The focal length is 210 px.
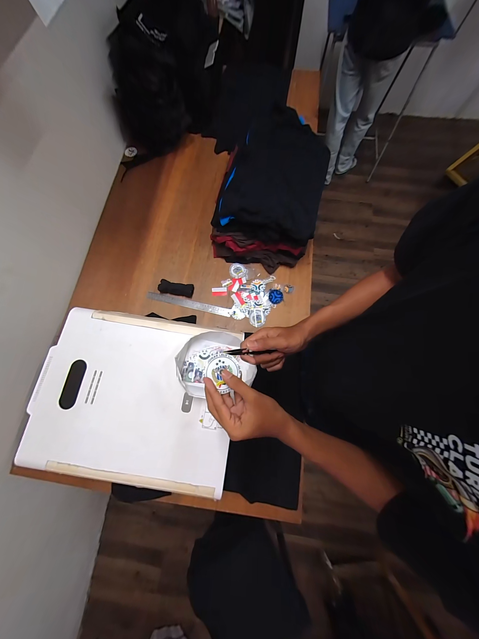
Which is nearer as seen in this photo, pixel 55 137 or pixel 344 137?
pixel 55 137

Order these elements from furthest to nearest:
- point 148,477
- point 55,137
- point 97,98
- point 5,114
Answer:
point 97,98, point 55,137, point 5,114, point 148,477

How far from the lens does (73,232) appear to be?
2.752 feet

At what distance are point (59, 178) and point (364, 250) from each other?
1963 mm

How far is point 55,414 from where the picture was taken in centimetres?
52.4

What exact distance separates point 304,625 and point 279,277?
4.404ft

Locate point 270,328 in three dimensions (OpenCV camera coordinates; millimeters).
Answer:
(59, 16, 391)

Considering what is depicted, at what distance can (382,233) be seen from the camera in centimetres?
177.6

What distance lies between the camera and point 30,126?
0.66 metres

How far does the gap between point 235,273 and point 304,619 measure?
53.70 inches

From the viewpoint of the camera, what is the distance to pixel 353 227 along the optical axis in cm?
182.0

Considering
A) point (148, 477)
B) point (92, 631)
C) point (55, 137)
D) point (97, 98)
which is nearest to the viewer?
point (148, 477)

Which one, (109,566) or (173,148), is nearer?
(173,148)

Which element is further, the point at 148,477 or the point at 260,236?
the point at 260,236

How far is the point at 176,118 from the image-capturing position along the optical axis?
861 mm

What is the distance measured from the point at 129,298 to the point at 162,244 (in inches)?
9.81

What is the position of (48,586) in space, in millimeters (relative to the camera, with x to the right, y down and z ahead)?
(-1033, 1447, 1134)

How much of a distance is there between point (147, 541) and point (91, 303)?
1465mm

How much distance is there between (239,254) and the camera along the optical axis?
790mm

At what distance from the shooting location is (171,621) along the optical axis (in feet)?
3.79

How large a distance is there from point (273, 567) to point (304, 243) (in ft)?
4.16

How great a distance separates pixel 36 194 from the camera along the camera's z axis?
2.384 ft

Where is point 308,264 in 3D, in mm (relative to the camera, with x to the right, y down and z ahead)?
(274, -220, 830)
